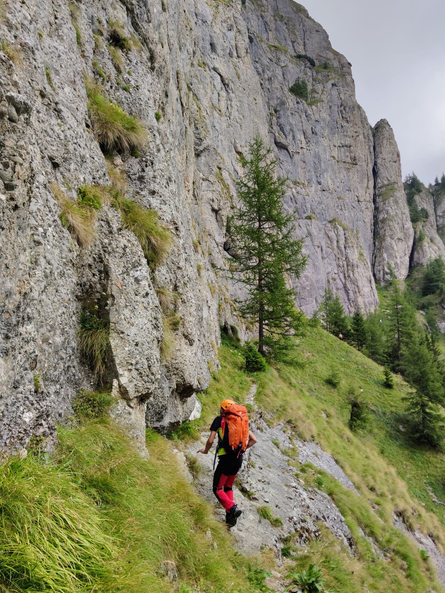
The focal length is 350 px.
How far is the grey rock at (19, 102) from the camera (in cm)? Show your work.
Opposite edges: (8, 92), (27, 113)
Physical size ≈ 35.4 cm
Size in the image = √((27 − 8)² + (113 − 92)²) = 28 px
Depth = focal length × physical size ÷ size in the image = 350 × 35.4 ÷ 28 = 442.5 cm
